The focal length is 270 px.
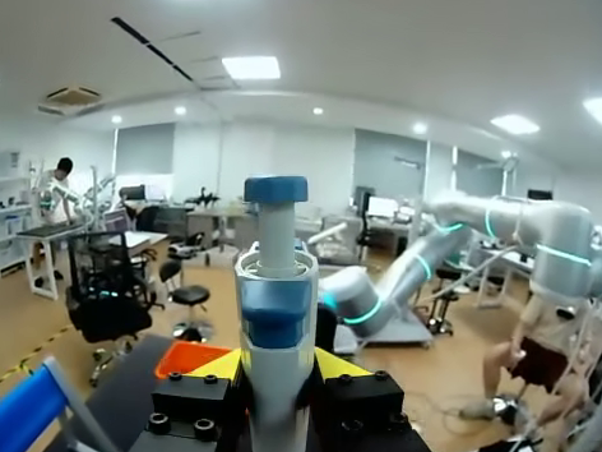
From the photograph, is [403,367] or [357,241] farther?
[357,241]

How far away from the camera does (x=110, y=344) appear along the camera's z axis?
5.220ft

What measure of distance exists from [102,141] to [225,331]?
17.603 ft

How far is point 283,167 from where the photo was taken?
5147 mm

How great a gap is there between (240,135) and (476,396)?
5.34 meters

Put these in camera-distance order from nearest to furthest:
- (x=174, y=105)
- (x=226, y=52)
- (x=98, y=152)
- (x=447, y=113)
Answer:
(x=226, y=52) → (x=447, y=113) → (x=174, y=105) → (x=98, y=152)

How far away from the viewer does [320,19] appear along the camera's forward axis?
171.5cm

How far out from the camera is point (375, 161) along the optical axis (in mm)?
5277

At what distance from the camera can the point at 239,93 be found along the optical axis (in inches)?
135.70

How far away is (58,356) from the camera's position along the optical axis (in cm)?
122.4

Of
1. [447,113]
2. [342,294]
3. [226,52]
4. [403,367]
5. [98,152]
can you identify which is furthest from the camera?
[98,152]

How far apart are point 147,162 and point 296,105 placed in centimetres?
344.2

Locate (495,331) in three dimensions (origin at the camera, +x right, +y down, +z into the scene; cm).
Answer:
(228.7, 113.1, 236.3)

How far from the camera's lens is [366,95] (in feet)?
11.28

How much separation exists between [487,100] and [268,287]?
12.385 ft

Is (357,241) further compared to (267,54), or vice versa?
(357,241)

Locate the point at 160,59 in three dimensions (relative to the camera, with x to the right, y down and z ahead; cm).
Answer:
(-145.2, -185.5, 223.6)

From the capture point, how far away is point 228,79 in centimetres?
310.4

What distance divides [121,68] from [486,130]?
5314 millimetres

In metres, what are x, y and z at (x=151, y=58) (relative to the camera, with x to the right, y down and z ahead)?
(-1.522, -1.845, 2.155)

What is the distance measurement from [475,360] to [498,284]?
8.754 ft

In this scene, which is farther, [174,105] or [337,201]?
[337,201]

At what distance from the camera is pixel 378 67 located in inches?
98.81
